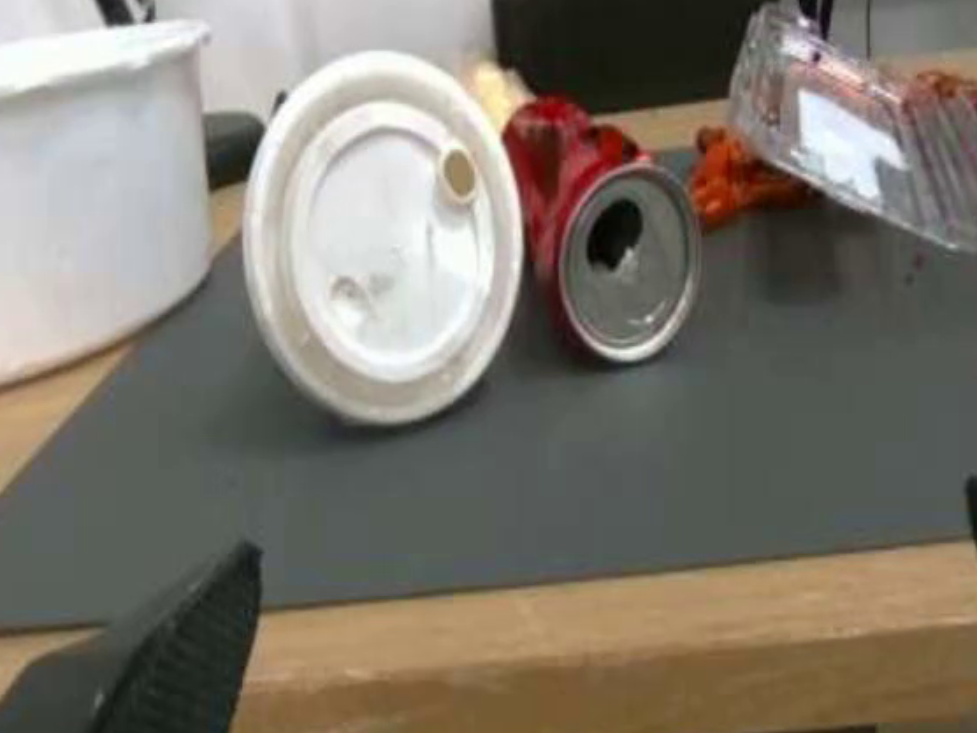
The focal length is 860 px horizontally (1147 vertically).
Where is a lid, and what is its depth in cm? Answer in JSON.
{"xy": [382, 203], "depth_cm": 26.4}
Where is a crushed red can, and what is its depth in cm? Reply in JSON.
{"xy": [610, 224], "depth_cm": 29.9}
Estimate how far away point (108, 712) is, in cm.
8.1
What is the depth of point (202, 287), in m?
0.43
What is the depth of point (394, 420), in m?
0.28
